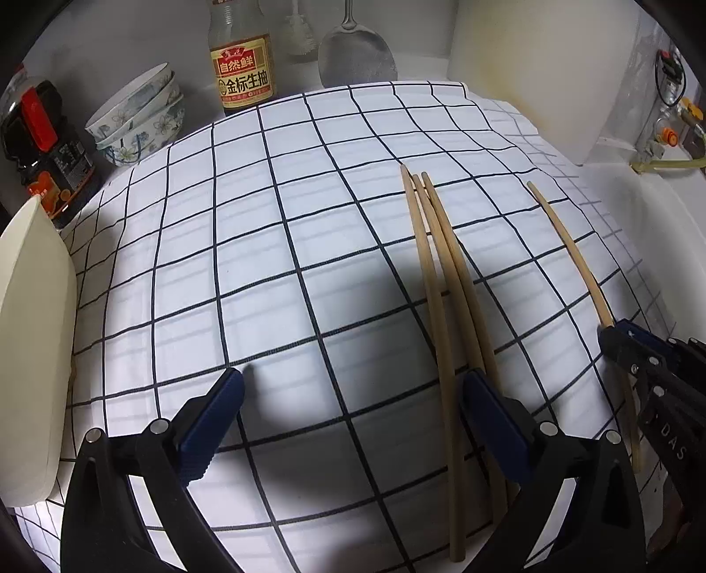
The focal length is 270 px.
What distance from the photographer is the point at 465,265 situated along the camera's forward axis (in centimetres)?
14.3

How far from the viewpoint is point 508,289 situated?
0.137m

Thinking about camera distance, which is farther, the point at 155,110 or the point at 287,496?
the point at 155,110

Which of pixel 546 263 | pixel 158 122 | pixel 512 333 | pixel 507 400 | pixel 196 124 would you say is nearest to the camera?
pixel 507 400

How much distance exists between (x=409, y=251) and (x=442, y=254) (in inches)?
0.75

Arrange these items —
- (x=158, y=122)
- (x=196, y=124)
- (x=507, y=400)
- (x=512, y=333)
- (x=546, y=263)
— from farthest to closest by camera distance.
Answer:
(x=196, y=124) > (x=158, y=122) > (x=546, y=263) > (x=512, y=333) > (x=507, y=400)

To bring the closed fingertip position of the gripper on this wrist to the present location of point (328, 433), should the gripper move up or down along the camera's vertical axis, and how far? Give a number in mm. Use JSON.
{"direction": "down", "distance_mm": 24}

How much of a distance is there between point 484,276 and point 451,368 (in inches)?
2.35

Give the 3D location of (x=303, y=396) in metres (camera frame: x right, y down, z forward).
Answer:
(-0.022, 0.044, 0.112)

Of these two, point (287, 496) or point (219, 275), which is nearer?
point (287, 496)

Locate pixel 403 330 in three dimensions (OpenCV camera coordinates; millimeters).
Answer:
(24, 17, 126)

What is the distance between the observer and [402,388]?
4.47 inches

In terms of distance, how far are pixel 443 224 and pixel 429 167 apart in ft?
0.205

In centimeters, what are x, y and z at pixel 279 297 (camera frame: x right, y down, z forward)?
(-3.8, 0.1, 13.6)

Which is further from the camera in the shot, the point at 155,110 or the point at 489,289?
the point at 155,110

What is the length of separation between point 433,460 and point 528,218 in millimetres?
172

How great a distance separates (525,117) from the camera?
0.815 feet

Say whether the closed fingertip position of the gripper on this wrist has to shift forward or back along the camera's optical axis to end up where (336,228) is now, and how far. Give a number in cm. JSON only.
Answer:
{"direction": "forward", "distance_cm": 2.6}

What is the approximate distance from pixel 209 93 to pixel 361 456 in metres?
0.411

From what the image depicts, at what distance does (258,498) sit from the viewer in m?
0.088

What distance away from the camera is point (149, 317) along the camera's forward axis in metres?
0.129

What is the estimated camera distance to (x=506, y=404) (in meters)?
0.077

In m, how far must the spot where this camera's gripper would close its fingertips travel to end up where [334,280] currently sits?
0.045

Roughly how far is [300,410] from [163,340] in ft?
0.289

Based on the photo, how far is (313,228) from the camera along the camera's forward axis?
15.7 centimetres

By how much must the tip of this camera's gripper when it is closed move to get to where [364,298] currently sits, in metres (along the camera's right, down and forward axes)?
(0.006, -0.033, 0.004)

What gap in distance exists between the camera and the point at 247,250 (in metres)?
0.150
